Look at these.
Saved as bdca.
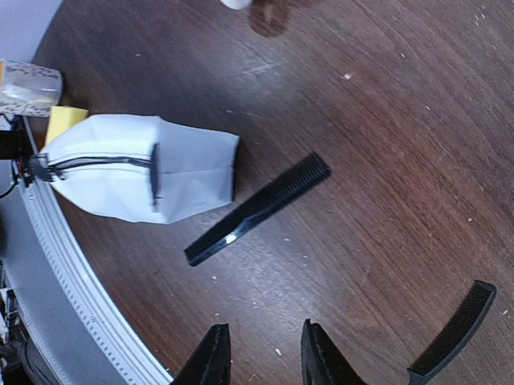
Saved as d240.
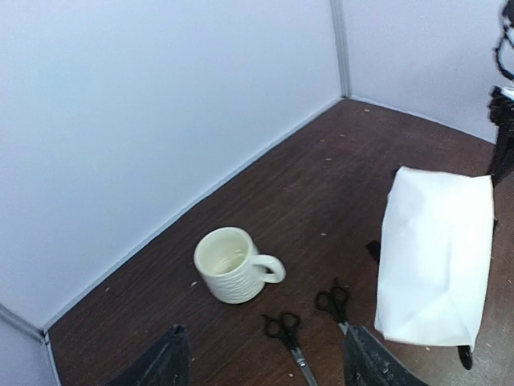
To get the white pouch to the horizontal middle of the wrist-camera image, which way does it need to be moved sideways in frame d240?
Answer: Left
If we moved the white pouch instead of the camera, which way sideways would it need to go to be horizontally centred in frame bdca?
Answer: Right
